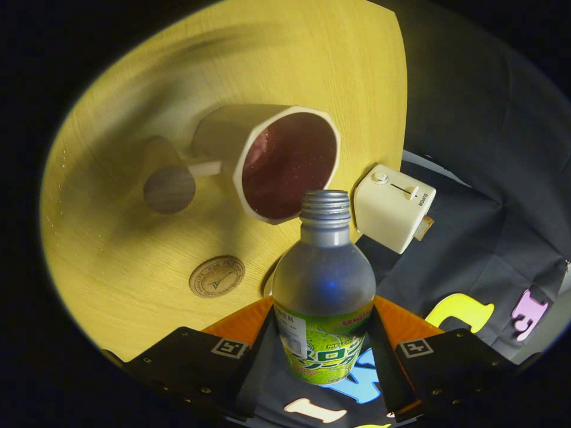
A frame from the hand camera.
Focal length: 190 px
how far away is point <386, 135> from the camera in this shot Estimated at 41.5cm.
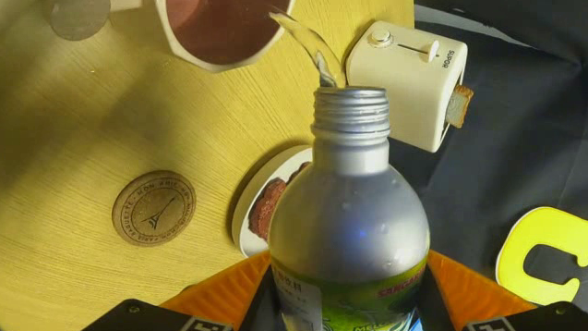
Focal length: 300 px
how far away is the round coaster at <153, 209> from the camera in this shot Estimated at 26.6cm.
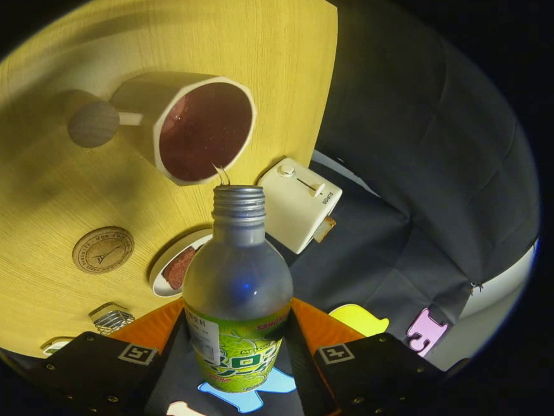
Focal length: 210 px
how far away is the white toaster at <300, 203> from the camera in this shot Estimated at 40.7cm.
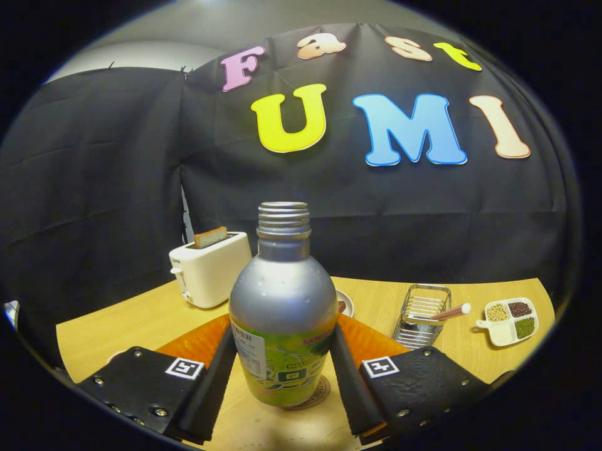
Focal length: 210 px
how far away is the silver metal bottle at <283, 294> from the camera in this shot Estimated at 8.9cm.
